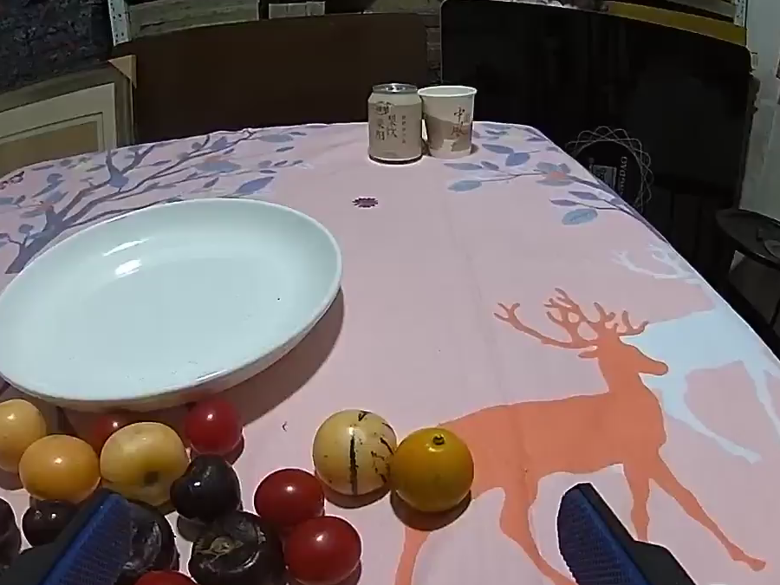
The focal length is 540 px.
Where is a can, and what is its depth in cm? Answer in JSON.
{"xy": [393, 104], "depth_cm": 57.4}
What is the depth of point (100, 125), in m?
1.33
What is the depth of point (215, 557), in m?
0.20
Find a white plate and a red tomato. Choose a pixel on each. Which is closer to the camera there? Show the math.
White plate: at (167, 303), depth ≈ 37.3 cm
Red tomato: at (321, 546), depth ≈ 19.7 cm
Comparison: 19.7 < 37.3
Answer: red tomato
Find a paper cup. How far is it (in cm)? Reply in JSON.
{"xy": [446, 108], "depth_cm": 58.4}
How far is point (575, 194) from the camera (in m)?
0.51
